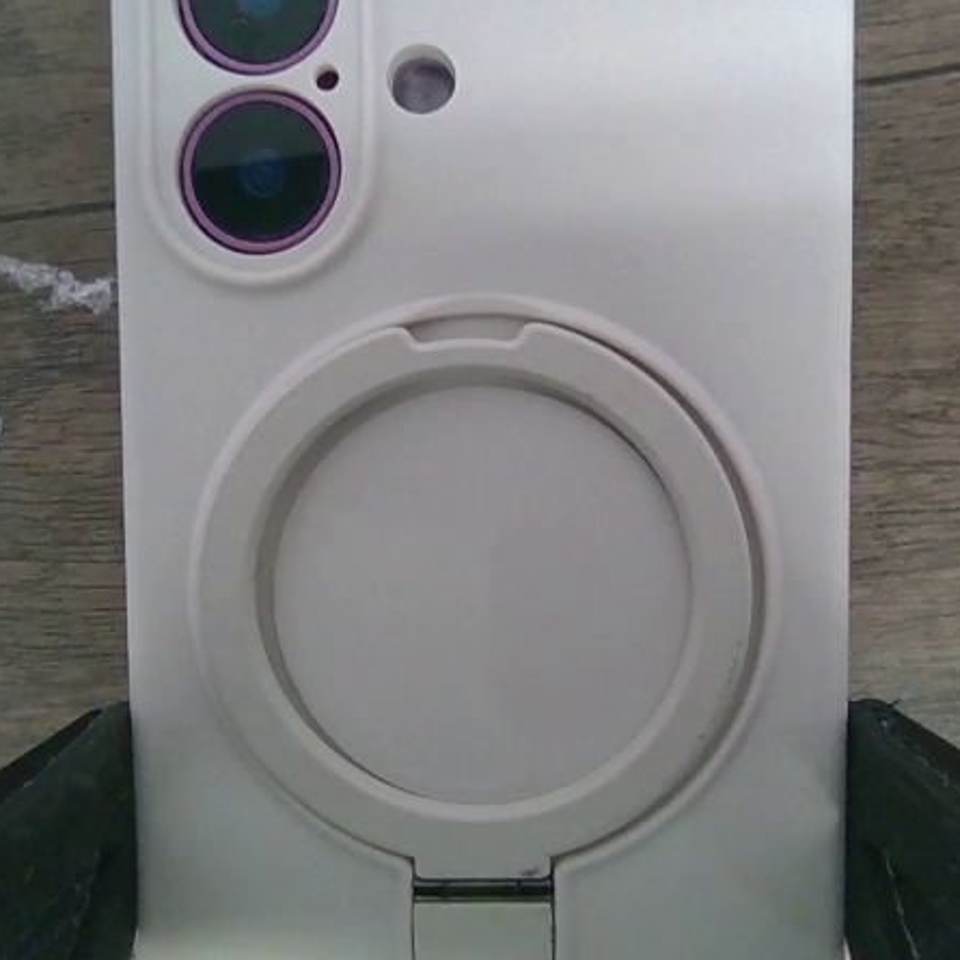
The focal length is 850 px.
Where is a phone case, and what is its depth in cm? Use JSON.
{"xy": [495, 206], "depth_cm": 8.1}
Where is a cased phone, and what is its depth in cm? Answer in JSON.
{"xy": [484, 357], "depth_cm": 7.9}
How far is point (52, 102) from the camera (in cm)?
9.7
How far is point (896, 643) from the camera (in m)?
0.096
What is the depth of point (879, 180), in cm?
9.4
